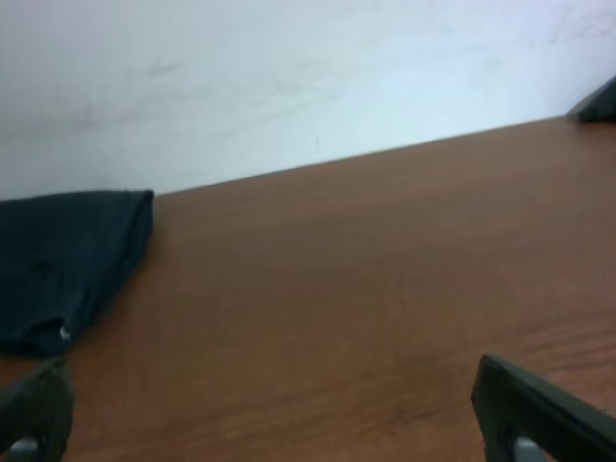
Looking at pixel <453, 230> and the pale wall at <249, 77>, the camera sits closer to pixel <453, 230>.
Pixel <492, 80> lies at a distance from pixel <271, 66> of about thirteen inches.
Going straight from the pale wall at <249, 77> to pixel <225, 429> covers seventeen inches.
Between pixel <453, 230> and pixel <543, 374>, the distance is seven inches.
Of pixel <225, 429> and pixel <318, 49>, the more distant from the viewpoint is pixel <318, 49>.
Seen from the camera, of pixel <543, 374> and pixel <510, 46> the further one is pixel <510, 46>.
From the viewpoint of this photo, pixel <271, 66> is twenty-one inches away.
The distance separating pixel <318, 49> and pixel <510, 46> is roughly eleven inches.
